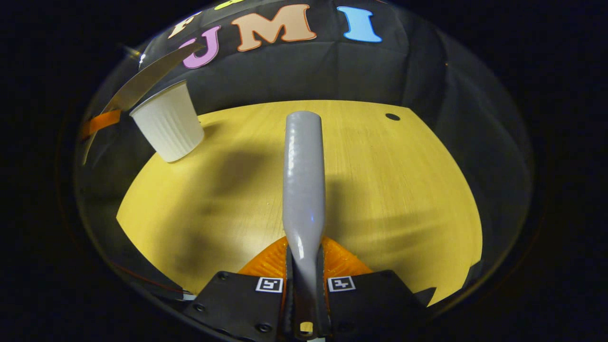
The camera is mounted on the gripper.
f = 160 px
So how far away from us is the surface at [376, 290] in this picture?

5.5 cm.

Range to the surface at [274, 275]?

8.1 cm.

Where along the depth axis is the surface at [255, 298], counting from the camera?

5.3 cm.

